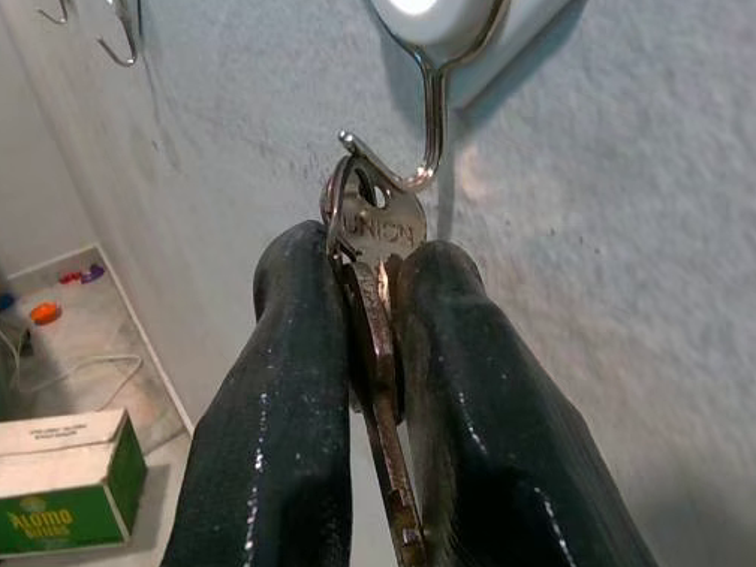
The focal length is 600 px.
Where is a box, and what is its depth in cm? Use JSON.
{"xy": [51, 483], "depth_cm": 96.3}
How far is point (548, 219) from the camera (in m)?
0.102
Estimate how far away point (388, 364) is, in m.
0.088
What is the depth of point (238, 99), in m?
0.216
